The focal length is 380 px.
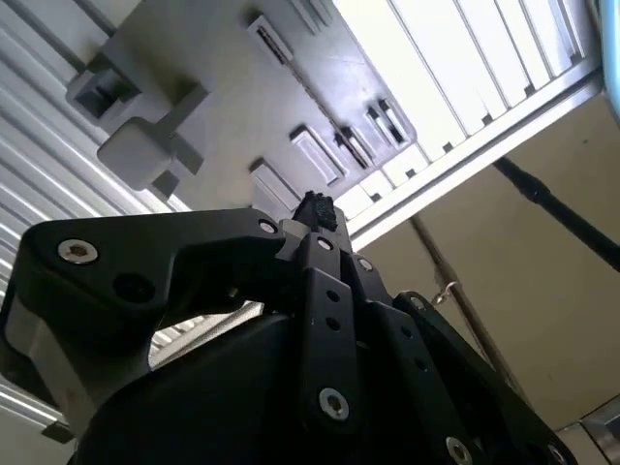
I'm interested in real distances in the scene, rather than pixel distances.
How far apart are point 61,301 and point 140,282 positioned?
0.51 inches

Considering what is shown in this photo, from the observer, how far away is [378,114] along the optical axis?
0.313m

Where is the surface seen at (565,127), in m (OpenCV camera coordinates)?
(0.783, -0.319, 1.159)

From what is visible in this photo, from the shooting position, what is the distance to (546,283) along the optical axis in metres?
1.504

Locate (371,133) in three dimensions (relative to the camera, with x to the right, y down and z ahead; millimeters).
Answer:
(54, -85, 330)

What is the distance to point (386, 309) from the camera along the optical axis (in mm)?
96

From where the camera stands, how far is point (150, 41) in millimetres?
289

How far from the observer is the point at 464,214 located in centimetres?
130.8

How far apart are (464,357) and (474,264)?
145.6 cm

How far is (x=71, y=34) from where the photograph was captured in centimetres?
28.8

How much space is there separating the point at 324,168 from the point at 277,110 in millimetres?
63

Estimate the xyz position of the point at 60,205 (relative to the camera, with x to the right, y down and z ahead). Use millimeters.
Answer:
(-236, -25, 361)

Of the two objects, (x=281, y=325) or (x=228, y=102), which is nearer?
(x=281, y=325)

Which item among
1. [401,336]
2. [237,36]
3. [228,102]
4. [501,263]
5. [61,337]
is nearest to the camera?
[61,337]

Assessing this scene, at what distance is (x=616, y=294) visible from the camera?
5.057 feet

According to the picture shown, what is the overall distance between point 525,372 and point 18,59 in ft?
6.923

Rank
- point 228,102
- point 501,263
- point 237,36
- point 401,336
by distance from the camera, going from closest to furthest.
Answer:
point 401,336, point 237,36, point 228,102, point 501,263

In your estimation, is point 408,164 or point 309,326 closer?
point 309,326

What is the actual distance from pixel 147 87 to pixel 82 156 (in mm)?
93

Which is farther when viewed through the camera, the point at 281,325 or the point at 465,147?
the point at 465,147

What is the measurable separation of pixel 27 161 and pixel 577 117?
4.468 ft

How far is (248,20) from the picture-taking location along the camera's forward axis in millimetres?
283

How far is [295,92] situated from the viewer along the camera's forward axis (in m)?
0.311
